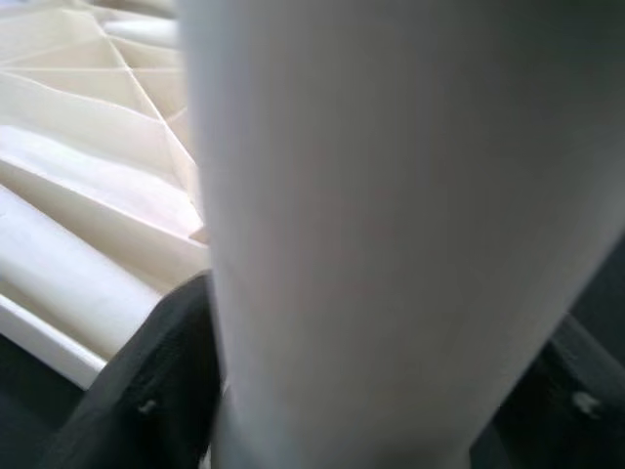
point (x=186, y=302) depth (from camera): 6.9 cm
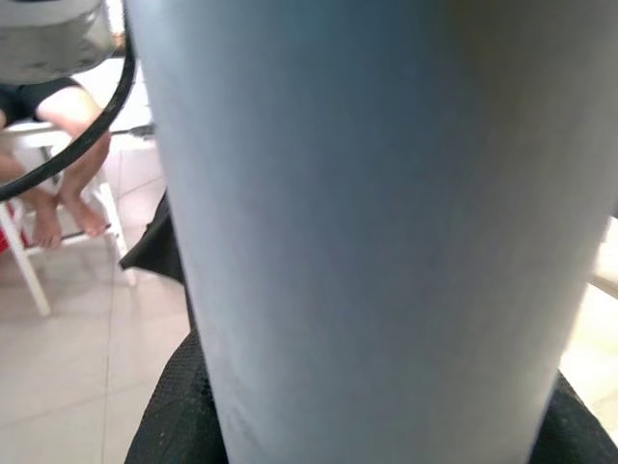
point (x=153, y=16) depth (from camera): 5.0 cm
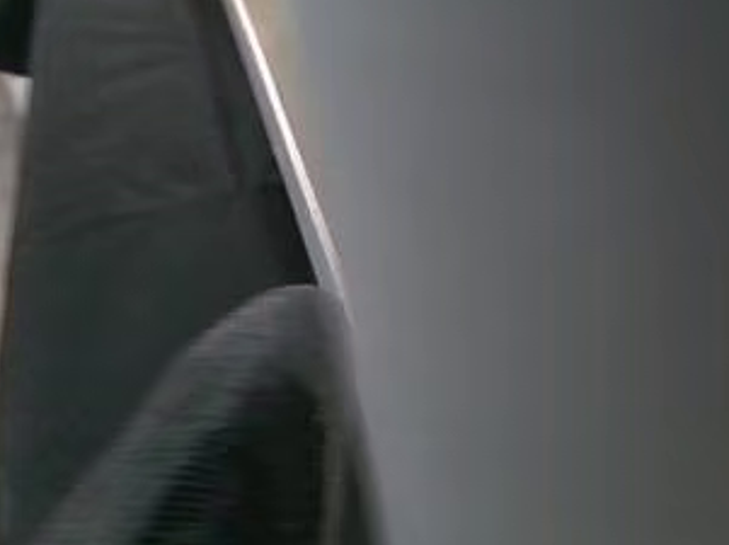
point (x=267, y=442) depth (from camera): 7.8 cm
